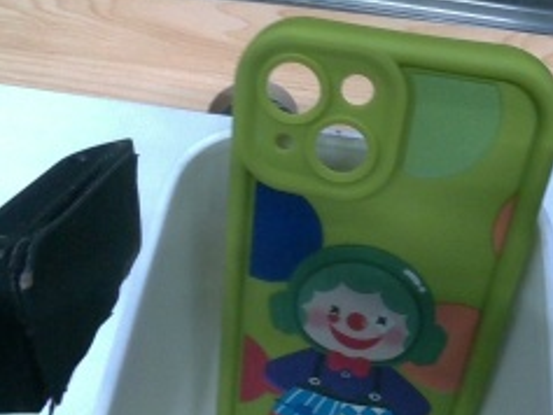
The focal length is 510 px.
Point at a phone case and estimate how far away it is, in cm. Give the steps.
Location: (390, 178)
Edges: (230, 216), (535, 233)
Apparent span = sqrt((535 - 230)**2 + (233 - 216)**2) = 305 px
Actual span ~ 7.6 cm
Distance = focal length * actual span / apparent span = 510 * 7.6 / 305 = 12.7 cm
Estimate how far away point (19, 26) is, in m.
0.316
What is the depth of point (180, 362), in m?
0.150
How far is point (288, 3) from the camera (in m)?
1.178
